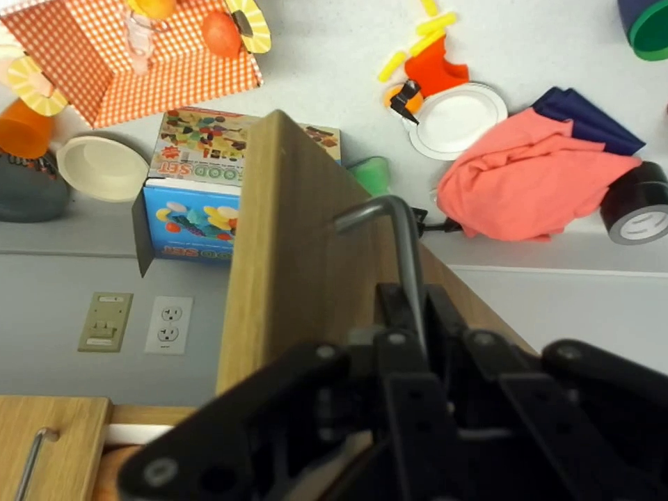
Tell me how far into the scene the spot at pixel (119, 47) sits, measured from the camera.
705 mm

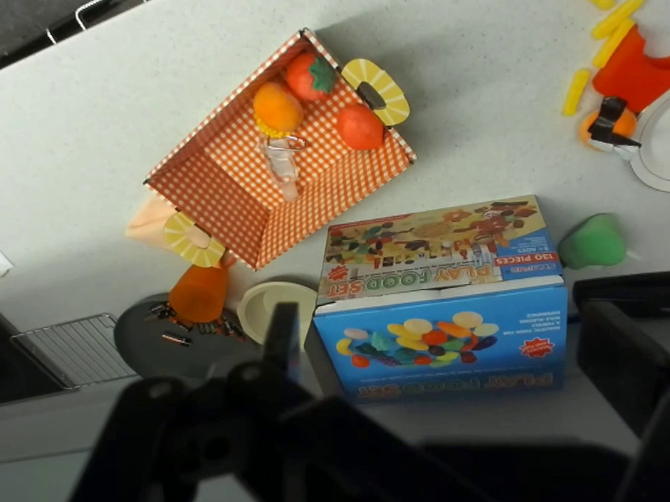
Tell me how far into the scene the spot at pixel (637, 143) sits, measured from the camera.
559 mm

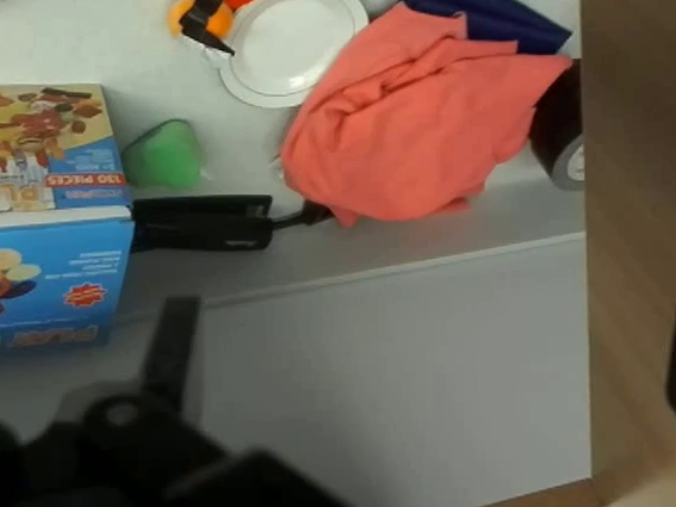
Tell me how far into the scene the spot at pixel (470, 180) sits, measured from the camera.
1019 mm

